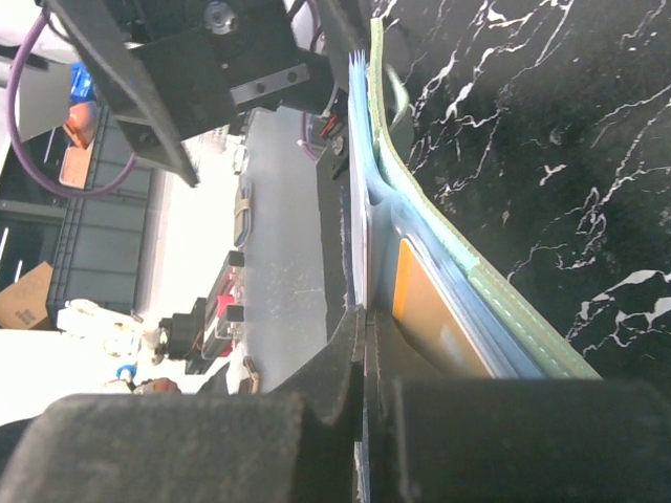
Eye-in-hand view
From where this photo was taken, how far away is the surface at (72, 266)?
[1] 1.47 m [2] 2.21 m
2
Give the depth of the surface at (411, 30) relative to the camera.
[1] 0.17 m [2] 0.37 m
2
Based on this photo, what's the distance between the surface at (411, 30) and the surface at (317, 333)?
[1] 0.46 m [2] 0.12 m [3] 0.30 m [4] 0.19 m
3
